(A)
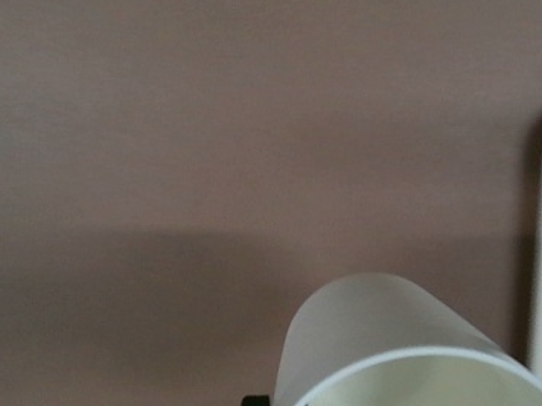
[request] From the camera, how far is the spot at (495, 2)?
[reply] Looks like 10.7 inches.
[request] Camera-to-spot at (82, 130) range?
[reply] Its depth is about 10.9 inches.
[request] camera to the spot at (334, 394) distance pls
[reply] About 8.5 inches.
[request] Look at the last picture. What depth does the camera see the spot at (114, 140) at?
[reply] 11.0 inches.
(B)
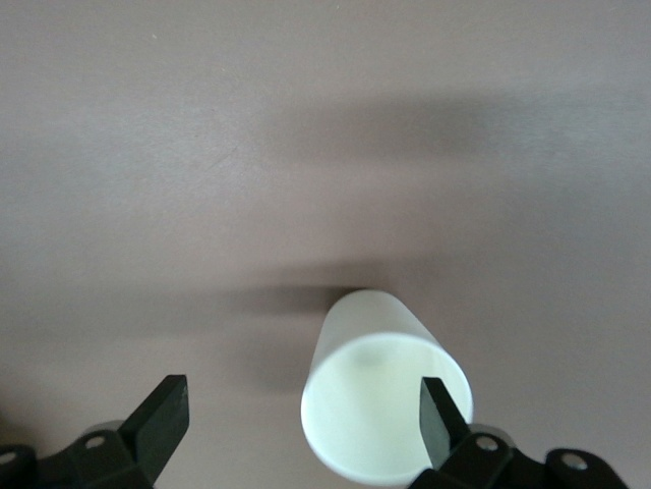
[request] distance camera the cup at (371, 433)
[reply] 7.4 inches, roughly.
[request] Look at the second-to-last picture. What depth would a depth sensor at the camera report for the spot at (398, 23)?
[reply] It's 10.7 inches away.
